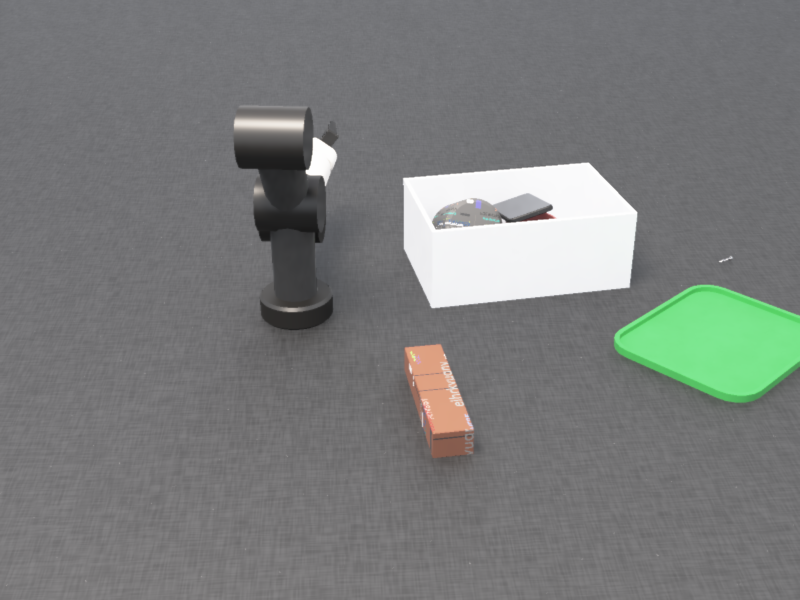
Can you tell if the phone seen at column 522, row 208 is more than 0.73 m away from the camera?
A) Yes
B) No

A

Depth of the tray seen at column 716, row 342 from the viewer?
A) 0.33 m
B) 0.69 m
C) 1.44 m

C

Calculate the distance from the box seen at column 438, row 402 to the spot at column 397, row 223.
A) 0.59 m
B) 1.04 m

A

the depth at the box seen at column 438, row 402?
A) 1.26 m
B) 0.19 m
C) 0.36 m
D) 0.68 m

A

